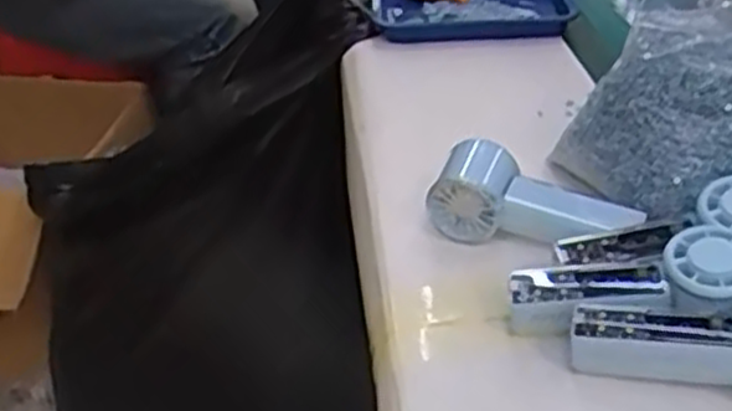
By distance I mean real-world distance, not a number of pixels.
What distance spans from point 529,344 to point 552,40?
402mm

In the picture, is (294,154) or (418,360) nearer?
(418,360)

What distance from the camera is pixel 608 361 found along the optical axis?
53.0 cm

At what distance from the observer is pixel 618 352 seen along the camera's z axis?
0.520 m

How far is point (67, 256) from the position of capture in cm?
117.3

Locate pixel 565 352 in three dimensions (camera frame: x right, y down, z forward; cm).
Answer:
(12.1, 8.9, 54.3)

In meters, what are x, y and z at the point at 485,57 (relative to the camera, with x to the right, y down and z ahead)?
(0.115, -0.141, 0.864)

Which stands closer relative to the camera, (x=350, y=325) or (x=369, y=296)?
(x=369, y=296)

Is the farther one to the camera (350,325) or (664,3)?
(350,325)

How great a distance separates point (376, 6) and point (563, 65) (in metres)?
0.210

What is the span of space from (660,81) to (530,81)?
0.756 feet

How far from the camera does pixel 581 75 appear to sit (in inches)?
32.16

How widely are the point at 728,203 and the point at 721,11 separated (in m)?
0.125

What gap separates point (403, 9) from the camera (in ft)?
3.070

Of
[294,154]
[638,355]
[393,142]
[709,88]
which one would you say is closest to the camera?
[638,355]

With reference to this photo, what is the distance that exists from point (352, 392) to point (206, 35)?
0.597 m

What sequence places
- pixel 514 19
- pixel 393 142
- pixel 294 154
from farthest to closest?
pixel 294 154
pixel 514 19
pixel 393 142

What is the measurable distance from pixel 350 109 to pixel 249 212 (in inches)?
11.14

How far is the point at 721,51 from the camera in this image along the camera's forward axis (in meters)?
0.575

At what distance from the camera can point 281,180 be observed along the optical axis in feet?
3.477

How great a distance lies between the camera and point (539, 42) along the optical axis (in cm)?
86.1

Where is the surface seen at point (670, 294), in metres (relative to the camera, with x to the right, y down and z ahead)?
(0.178, 0.052, 0.521)

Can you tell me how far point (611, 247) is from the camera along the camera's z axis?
0.564 meters
